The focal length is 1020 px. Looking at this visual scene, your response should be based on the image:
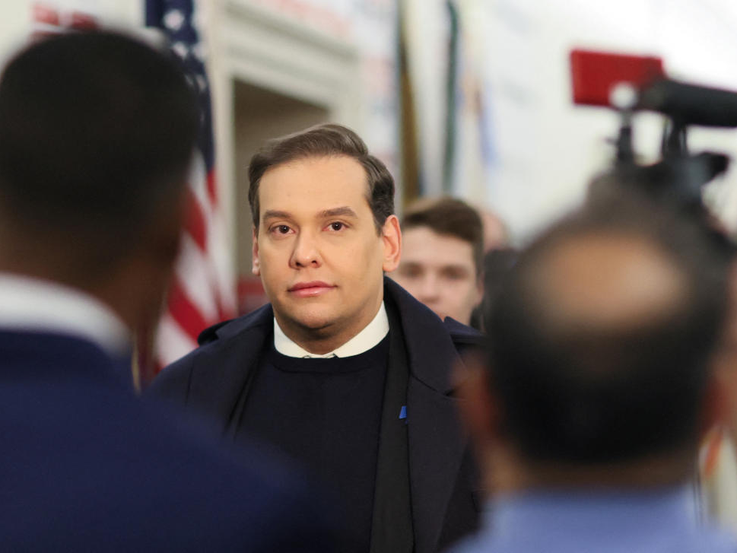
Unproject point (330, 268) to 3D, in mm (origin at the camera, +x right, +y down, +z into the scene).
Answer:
(-82, -18, 2185)

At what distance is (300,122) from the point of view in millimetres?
5424

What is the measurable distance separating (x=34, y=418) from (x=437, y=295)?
229 centimetres

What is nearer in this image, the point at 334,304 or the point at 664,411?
the point at 664,411

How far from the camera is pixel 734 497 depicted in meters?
6.55

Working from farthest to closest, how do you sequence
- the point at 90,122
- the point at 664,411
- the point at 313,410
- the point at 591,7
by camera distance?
the point at 591,7 > the point at 313,410 > the point at 90,122 > the point at 664,411

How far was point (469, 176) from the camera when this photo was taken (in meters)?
6.59

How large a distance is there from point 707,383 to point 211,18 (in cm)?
384

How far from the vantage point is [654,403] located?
775 mm

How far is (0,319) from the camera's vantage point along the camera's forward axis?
2.94 ft

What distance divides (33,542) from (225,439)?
1.26 m

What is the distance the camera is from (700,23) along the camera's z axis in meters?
7.28

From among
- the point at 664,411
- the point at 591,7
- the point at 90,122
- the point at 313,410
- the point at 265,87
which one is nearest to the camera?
the point at 664,411

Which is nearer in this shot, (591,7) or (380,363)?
(380,363)

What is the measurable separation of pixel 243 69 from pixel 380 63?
1.27 metres

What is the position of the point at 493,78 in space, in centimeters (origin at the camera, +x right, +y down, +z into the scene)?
(90, -141, 727)

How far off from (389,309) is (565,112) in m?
6.25

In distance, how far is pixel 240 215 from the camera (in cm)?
546

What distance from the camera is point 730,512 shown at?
644cm

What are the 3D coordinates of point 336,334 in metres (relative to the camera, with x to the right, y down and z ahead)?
(-0.07, 0.13, 2.23)

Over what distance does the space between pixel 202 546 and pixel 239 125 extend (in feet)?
15.9

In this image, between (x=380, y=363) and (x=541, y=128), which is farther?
(x=541, y=128)

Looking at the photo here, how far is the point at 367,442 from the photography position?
2.10 m
